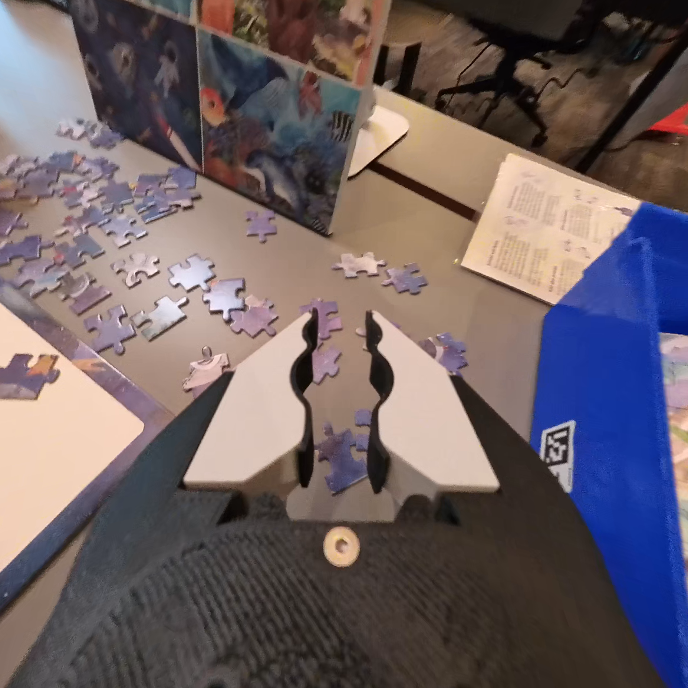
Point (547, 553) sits 5 cm from the camera.
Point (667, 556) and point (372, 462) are 10 cm apart.
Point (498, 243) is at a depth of 30 cm.
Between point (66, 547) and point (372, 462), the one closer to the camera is point (372, 462).
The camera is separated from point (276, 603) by 4 cm.
